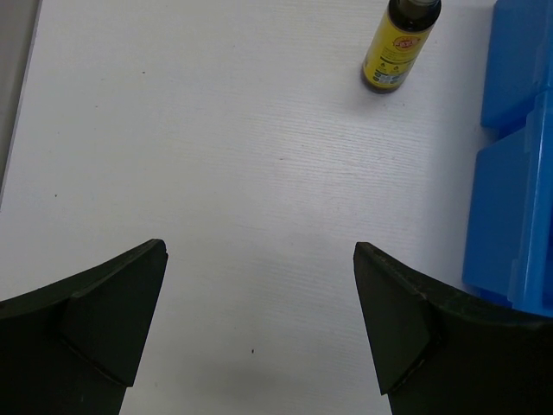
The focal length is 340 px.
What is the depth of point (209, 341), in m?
0.34
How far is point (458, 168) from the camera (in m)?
0.33
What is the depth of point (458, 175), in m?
0.33
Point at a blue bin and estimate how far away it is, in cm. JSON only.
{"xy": [510, 237], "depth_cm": 24.5}
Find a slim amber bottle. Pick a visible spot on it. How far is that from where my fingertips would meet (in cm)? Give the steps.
Where the fingertips would meet: pixel (257, 249), depth ≈ 14.9 cm
Slim amber bottle: pixel (408, 22), depth ≈ 23.6 cm
Forward = object depth - fingertip depth = 23.6 - 14.9 = 8.7 cm
Right of the fingertips ≈ 10.3 cm
Down from the fingertips ≈ -14.9 cm
Distance = √(forward² + right² + down²) = √(8.7² + 10.3² + (-14.9)²) = 20.1 cm
